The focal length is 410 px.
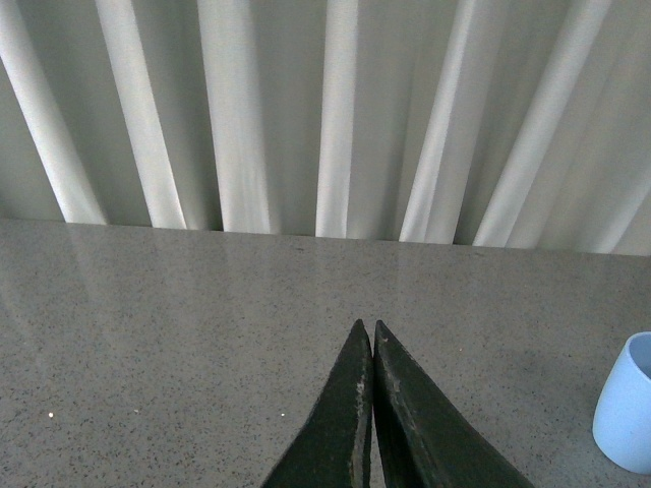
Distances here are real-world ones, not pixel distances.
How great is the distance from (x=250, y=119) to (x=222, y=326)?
280 millimetres

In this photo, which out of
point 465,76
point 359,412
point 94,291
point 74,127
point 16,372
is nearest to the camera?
point 359,412

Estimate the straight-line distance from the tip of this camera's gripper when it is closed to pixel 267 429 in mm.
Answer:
311

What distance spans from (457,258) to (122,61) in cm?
54.2

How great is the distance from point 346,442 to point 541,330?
19.90 inches

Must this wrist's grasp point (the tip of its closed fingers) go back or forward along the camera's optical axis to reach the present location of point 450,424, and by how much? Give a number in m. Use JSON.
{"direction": "back", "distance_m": 0.036}

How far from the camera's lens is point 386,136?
58.0cm

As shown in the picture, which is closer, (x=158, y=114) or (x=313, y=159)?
(x=158, y=114)

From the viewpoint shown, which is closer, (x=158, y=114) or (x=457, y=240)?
(x=158, y=114)

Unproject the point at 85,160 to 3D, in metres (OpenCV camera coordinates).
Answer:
(-0.379, -0.142, 0.637)

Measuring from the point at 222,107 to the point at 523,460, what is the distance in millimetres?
527

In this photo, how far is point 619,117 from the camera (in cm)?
53.6

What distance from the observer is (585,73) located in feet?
1.616

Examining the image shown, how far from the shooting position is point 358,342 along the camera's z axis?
89 mm

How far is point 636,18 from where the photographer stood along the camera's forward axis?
0.463m

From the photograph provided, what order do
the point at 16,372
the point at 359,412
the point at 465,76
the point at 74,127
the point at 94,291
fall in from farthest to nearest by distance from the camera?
the point at 74,127
the point at 94,291
the point at 465,76
the point at 16,372
the point at 359,412

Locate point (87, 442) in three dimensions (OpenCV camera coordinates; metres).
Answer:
(-0.210, 0.171, 0.356)

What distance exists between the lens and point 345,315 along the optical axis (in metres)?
0.506

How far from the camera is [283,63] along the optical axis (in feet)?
1.762

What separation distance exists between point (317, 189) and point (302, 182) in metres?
0.027

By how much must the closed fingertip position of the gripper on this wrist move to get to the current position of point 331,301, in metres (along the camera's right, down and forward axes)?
(-0.001, 0.046, 0.428)

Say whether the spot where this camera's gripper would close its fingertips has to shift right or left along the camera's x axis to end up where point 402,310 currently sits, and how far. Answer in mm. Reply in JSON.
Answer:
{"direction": "right", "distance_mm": 89}

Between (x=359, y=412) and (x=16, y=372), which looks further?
(x=16, y=372)

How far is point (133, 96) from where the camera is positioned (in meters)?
0.547

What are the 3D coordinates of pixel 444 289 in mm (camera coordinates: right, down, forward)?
(163, 54, 557)

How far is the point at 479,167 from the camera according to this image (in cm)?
60.4

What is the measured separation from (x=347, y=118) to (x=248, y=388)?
0.359 metres
